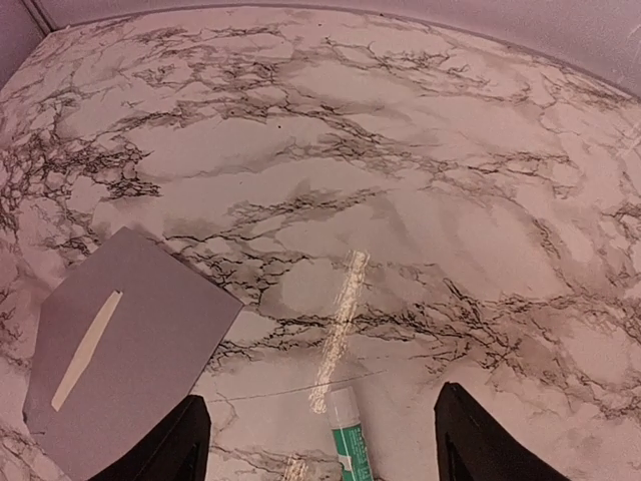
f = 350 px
Estimate depth: the letter seen at (89, 350). Give it in cm. A rough figure will do. Don't use digits.
twenty-four centimetres
distance from the tube seen at (349, 436) to the letter seen at (89, 350) (cm)? A rough figure will do. Don't use digits.
twenty-two centimetres
Distance of the envelope seen at (139, 341) from camera < 40 centimetres?
yes
How far is point (246, 410) away from point (130, 288) (cm)? A rough figure will do. Don't use digits.
fourteen centimetres
distance camera the tube seen at (349, 436)
Give it in cm. A rough figure will do. Don't use digits.
nineteen centimetres
